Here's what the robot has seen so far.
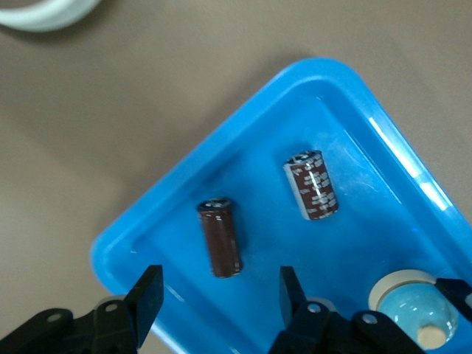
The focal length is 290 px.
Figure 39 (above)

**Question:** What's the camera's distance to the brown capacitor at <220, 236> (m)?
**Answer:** Somewhere near 0.225 meters.

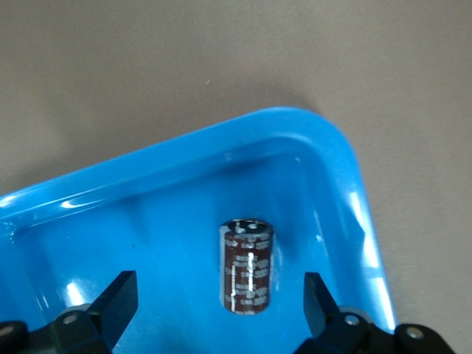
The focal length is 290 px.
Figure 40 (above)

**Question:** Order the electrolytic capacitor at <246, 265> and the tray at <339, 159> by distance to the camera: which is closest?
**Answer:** The tray sits closer.

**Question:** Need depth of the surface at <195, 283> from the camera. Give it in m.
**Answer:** Its depth is about 0.189 meters.

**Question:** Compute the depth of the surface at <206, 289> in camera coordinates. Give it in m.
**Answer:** 0.189 meters from the camera.

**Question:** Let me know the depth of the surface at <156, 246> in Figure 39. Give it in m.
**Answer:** Roughly 0.266 meters.

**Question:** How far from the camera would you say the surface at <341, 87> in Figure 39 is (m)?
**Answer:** Depth: 0.184 meters.

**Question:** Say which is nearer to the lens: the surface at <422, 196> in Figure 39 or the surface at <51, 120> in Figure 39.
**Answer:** Closer: the surface at <422, 196> in Figure 39

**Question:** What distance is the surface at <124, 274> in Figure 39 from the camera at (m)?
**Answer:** 0.256 meters or so.

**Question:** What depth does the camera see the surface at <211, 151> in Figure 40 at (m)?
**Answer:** That's 0.139 meters.

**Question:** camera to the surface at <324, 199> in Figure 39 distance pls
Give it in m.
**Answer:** I'd say 0.208 meters.

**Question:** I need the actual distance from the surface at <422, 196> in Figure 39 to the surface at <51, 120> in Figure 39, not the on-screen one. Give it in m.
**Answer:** It comes to 0.301 meters.

